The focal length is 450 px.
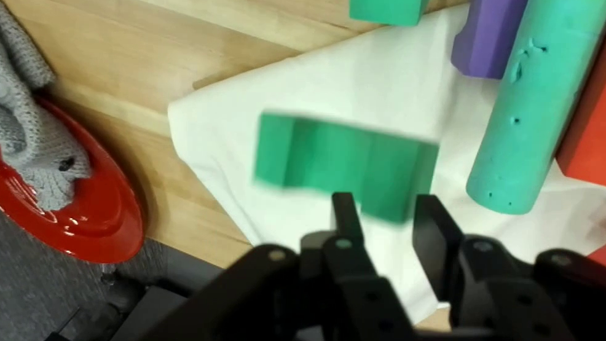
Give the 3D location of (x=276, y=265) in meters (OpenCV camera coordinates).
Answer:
(-0.007, 0.024, 0.113)

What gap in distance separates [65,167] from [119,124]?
7.0 cm

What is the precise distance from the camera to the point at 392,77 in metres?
0.304

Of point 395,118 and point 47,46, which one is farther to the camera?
point 47,46

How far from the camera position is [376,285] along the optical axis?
0.099m

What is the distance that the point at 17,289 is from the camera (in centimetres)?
315.1

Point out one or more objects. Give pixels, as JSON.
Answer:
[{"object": "green notched block", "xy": [337, 160]}]

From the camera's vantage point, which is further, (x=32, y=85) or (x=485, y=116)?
(x=32, y=85)

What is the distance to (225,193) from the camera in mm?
412

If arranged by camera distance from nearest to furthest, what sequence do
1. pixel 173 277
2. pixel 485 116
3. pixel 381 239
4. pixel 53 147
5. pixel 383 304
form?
pixel 383 304
pixel 485 116
pixel 381 239
pixel 53 147
pixel 173 277

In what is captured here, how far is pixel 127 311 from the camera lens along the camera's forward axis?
2.361 m

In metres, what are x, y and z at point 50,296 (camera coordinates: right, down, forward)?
(-1.706, 0.852, 3.045)

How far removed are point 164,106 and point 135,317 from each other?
2126 mm

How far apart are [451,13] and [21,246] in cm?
313.6

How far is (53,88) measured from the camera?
457mm

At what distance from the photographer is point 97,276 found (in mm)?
2663

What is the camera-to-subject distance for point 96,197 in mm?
539

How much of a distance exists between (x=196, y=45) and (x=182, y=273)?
217.5 cm
